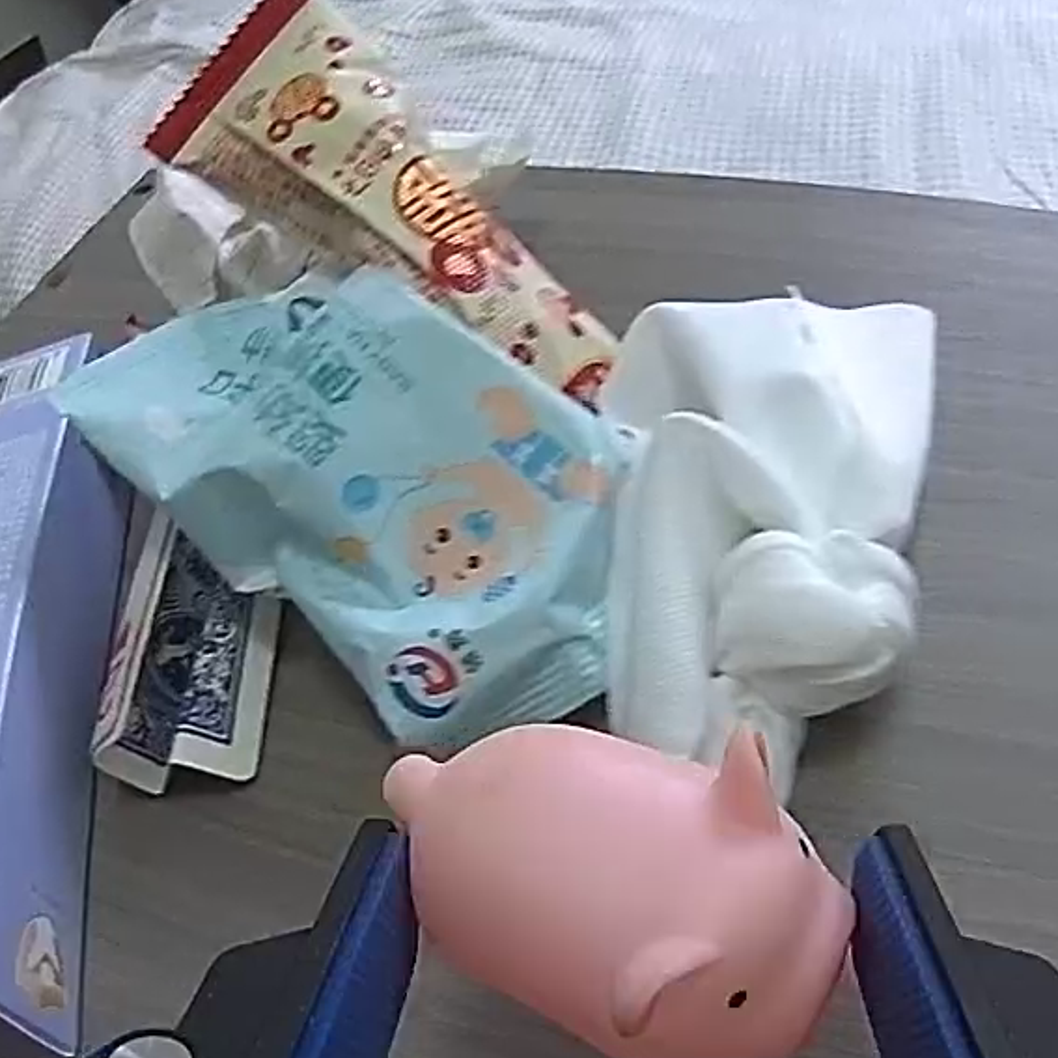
If this were one lens of a stereo pair, which would show the smaller disparity between left and right images: the pink pig toy at (629, 892) or the red-and-cream snack wrapper at (286, 118)? the red-and-cream snack wrapper
If a sonar at the camera pinged, whose echo would come back first, the pink pig toy at (629, 892) or the red-and-cream snack wrapper at (286, 118)? the pink pig toy
If a push sent the light-blue tissue pack at (349, 454) sliding toward the pink pig toy at (629, 892), which direction would it head from the camera's viewpoint, left or right? right
Held up as a printed transparency and seen from its reverse side, which side of the light-blue tissue pack at (349, 454) would the pink pig toy at (629, 892) be on, left or right? left
If you slide a card upward over the picture from the bottom, which of the red-and-cream snack wrapper at (286, 118) or the light-blue tissue pack at (349, 454) disappears later? the red-and-cream snack wrapper
